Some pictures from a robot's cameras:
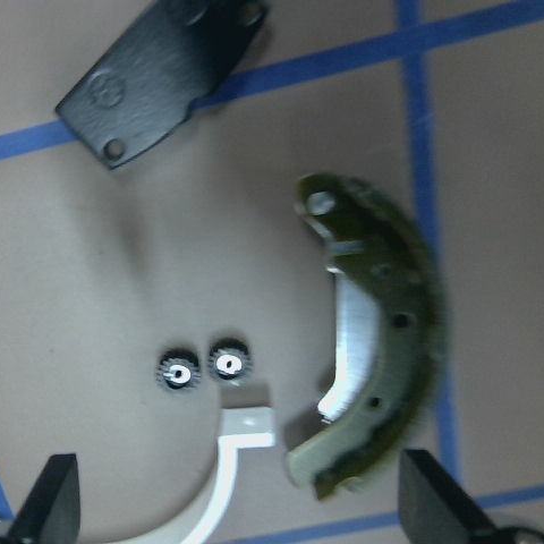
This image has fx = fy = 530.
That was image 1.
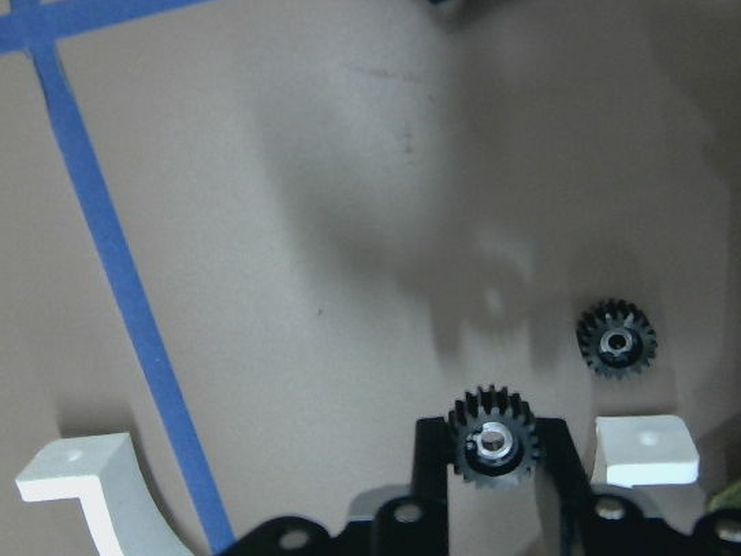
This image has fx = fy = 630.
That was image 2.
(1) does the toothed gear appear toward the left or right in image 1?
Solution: left
